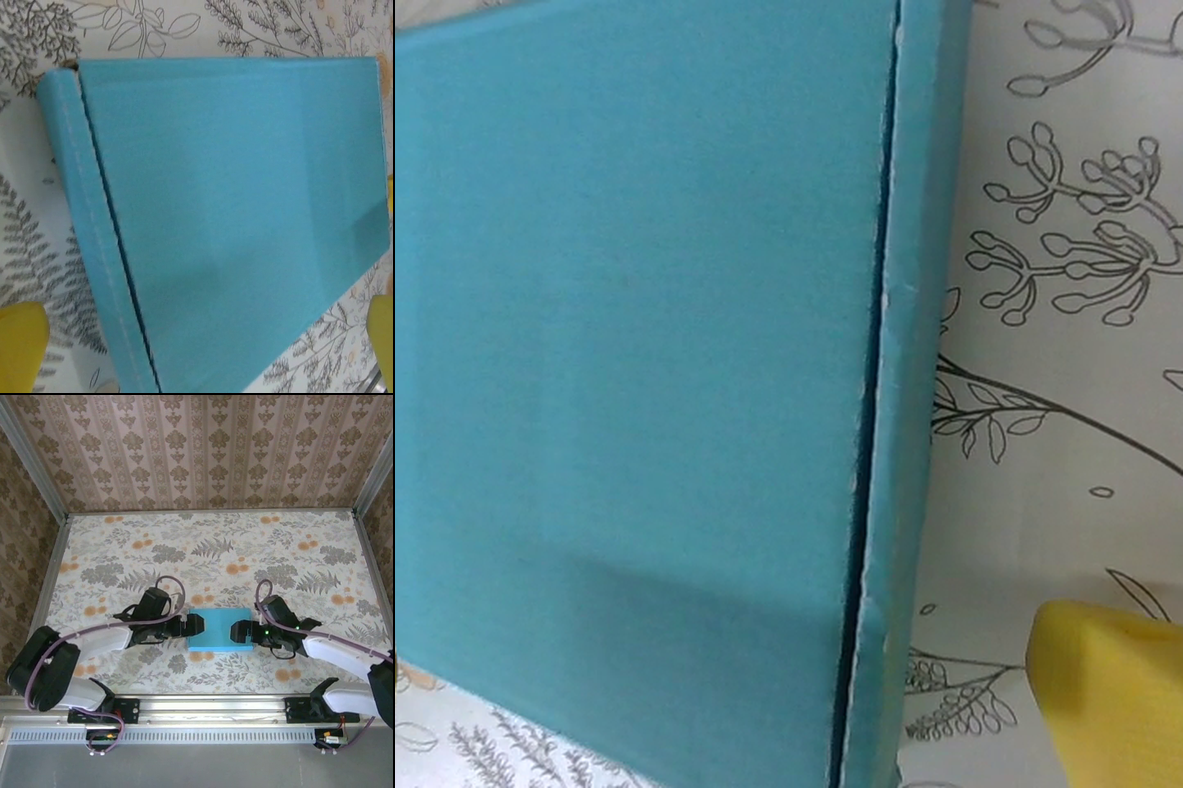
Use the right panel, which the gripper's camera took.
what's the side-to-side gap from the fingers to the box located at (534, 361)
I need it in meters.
0.030 m to the left.

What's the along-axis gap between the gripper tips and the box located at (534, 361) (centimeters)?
Approx. 3.3 cm.

